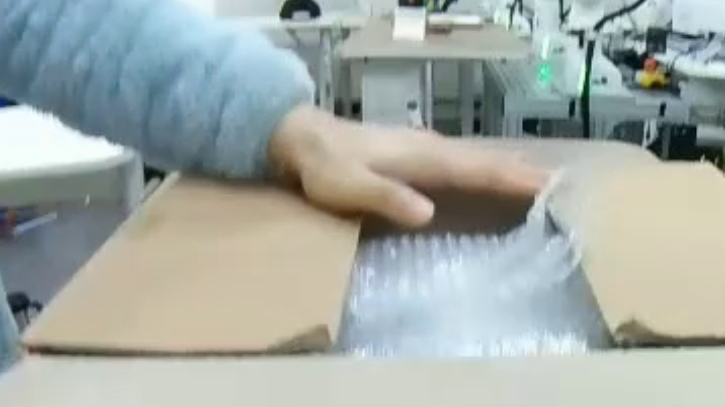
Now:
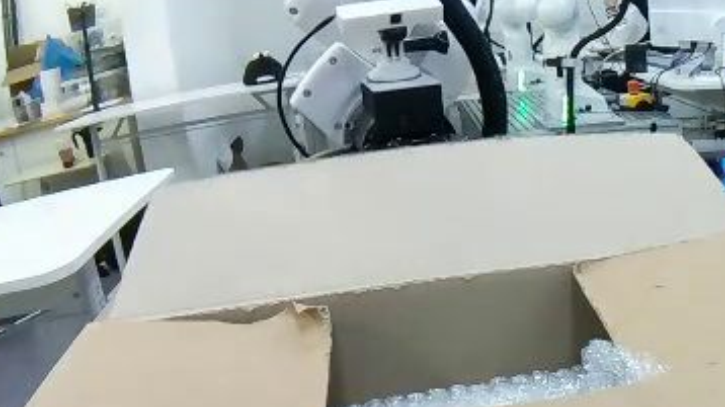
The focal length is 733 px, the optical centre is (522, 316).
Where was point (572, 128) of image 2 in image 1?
[585, 97]
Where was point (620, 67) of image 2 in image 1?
[641, 47]
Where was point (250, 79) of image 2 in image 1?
[286, 14]
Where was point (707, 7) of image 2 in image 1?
out of view
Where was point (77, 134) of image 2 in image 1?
hidden
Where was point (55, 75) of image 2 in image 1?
out of view
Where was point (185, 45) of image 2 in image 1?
out of view
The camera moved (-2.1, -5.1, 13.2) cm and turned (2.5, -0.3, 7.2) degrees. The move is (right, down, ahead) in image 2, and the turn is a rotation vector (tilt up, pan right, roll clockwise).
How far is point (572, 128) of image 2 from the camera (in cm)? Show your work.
Same point in image 1: (585, 97)
Lens distortion: too large to triangulate
Estimated depth ≈ 204.6 cm
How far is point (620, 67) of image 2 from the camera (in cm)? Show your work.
Same point in image 1: (641, 47)
Lens distortion: too large to triangulate
Estimated depth ≈ 286.8 cm
